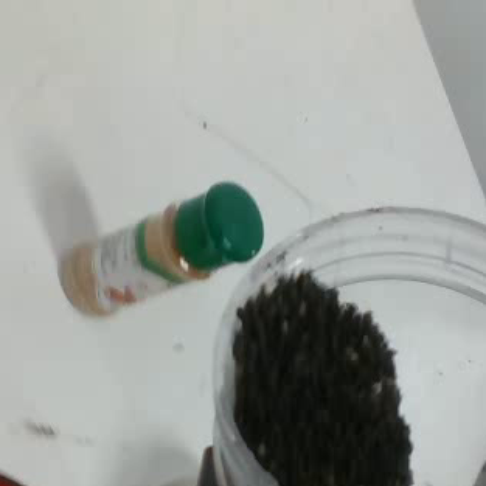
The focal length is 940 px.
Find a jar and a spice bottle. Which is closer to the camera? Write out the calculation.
Jar: pixel (447, 298), depth ≈ 18.4 cm
Spice bottle: pixel (210, 232), depth ≈ 39.6 cm
Comparison: 18.4 < 39.6
Closer to the camera: jar
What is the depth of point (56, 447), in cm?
43.2
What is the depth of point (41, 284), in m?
0.444
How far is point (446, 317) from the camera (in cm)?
18.4
